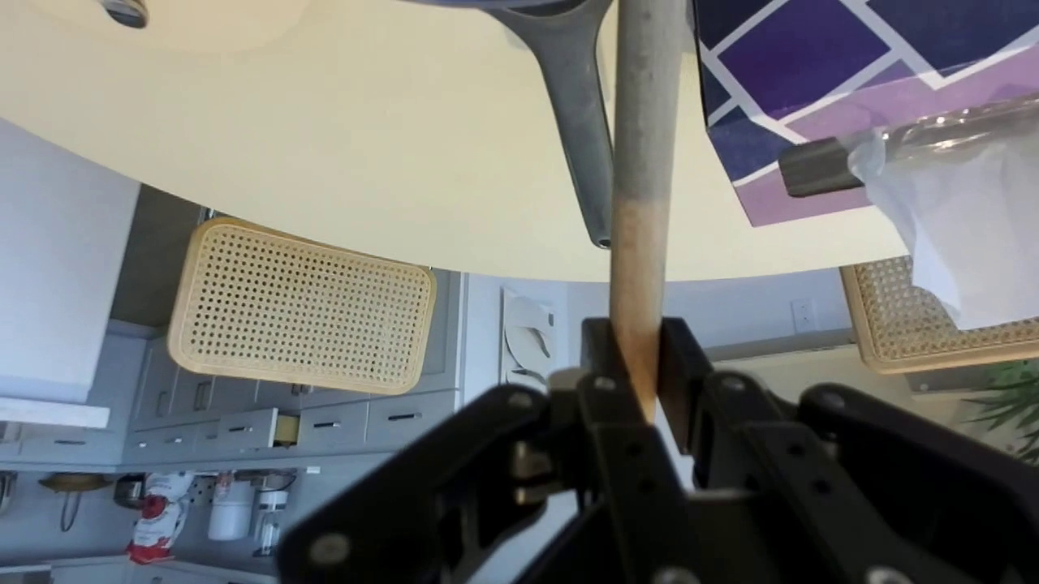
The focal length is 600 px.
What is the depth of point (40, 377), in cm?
108.7
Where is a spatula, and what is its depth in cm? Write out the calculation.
Location: (642, 251)
Endpoints: (613, 209), (669, 211)
Size in pixels = √((669 − 613)² + (211 − 209)²) = 56 px
True size ≈ 1.4 cm
Depth = focal length × true size ÷ size in pixels = 600 × 1.4 ÷ 56 = 15.0 cm
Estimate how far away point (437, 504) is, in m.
0.09
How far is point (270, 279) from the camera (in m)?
1.07
